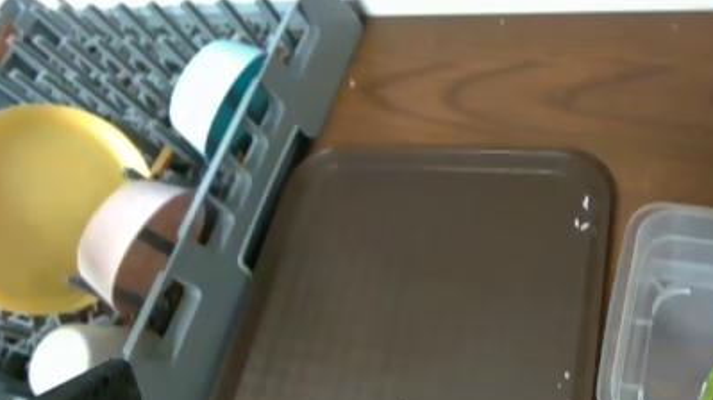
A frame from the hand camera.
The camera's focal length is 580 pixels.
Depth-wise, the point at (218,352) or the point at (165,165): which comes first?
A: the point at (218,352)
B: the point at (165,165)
A
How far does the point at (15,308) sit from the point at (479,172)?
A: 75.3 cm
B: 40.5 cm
B
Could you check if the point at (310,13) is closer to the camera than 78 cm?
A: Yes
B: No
A
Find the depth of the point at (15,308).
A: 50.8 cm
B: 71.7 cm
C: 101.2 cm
A
